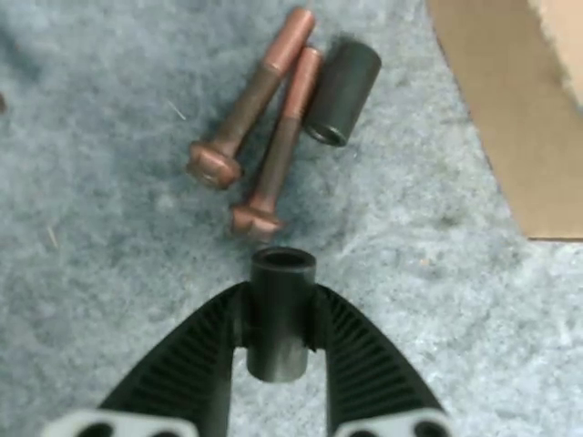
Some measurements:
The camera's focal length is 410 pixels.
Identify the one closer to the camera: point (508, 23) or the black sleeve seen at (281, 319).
black sleeve seen at (281, 319)

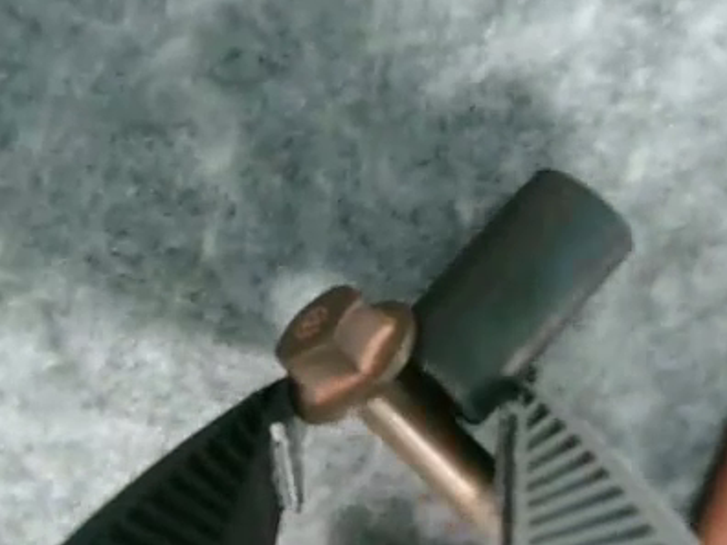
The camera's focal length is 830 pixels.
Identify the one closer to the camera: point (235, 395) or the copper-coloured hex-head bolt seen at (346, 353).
copper-coloured hex-head bolt seen at (346, 353)

